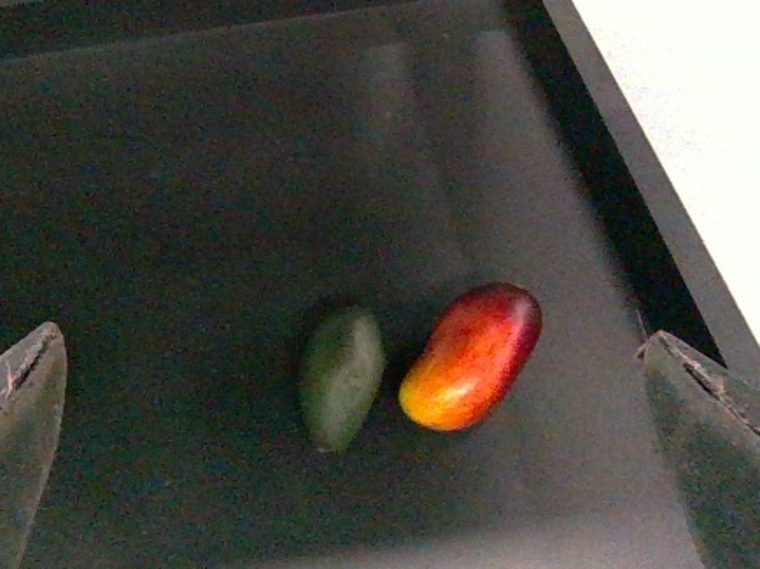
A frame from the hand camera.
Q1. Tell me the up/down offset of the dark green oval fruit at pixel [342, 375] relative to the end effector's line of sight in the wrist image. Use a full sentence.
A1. In the gripper's frame, the dark green oval fruit at pixel [342, 375] sits relative to its pointing line, up or down, at 24.5 cm down.

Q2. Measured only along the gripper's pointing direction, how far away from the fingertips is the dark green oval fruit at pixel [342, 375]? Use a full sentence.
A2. The dark green oval fruit at pixel [342, 375] lies ahead of the gripper tips, along the gripper axis, by 24.6 cm.

